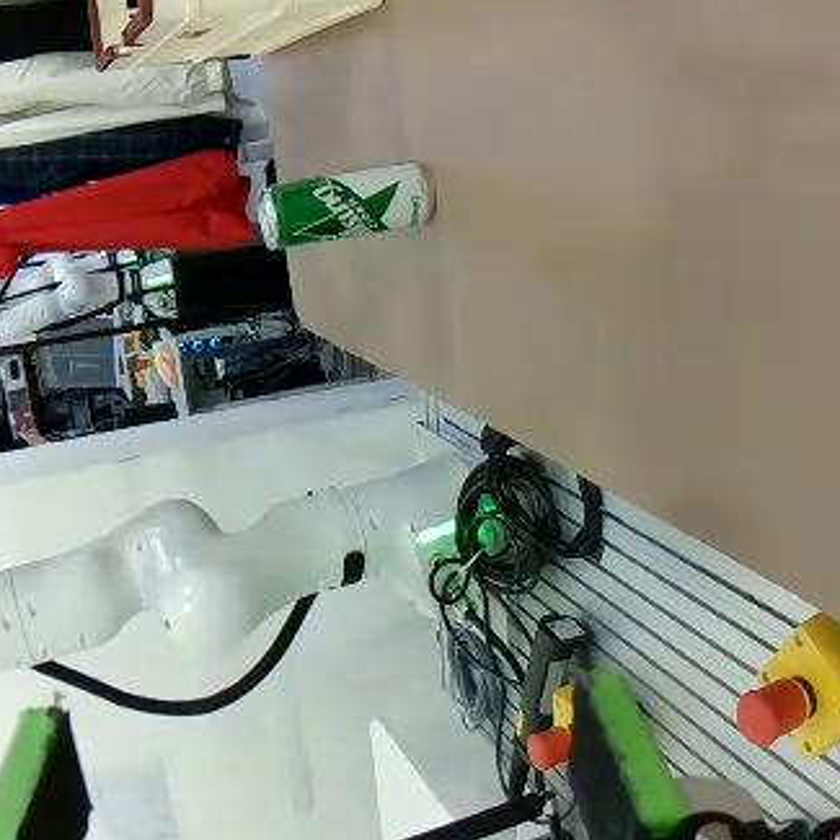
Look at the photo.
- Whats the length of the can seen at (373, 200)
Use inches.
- About 5.5 inches.
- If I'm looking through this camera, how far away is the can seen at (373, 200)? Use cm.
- About 70.9 centimeters.
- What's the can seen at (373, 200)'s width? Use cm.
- About 4.9 centimeters.
